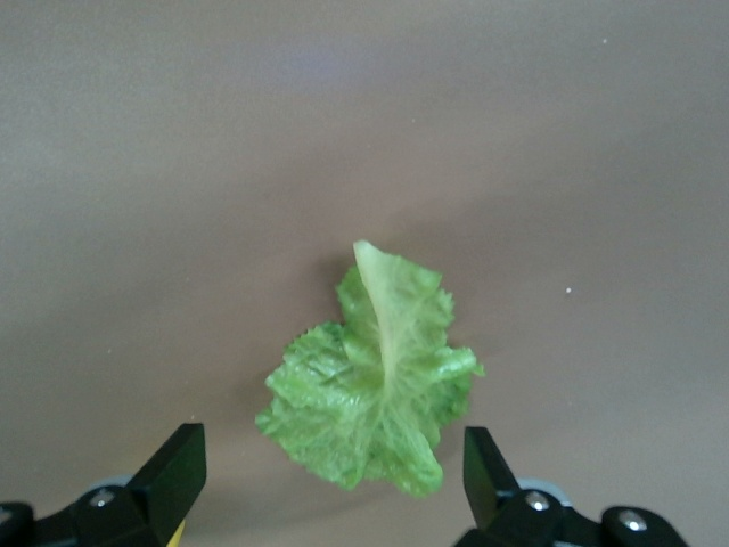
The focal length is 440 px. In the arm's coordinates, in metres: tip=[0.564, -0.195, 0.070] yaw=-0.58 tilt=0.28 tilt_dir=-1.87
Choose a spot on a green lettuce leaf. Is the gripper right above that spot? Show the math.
Green lettuce leaf: at (368, 388)
Going straight down, the gripper lands at: (334, 341)
Error right in the picture ≈ 0.016 m
Error up in the picture ≈ -0.023 m
Picture right, in the arm's axes = (cos(yaw), sin(yaw)) = (cos(-0.58), sin(-0.58)) = (0.836, -0.548)
Picture up, in the arm's axes = (-sin(yaw), cos(yaw)) = (0.548, 0.836)
Move = error right × picture right + error up × picture up = 0.016 × (0.836, -0.548) + (-0.023) × (0.548, 0.836) = (0.001, -0.028) m
New position = tip + move = (0.564, -0.195) + (0.001, -0.028) = (0.565, -0.223) m
Distance to move = √(0.001² + (-0.028)²) = 0.028 m
Lined up (within 0.02 m)? 0.028 ≥ 0.02, so no
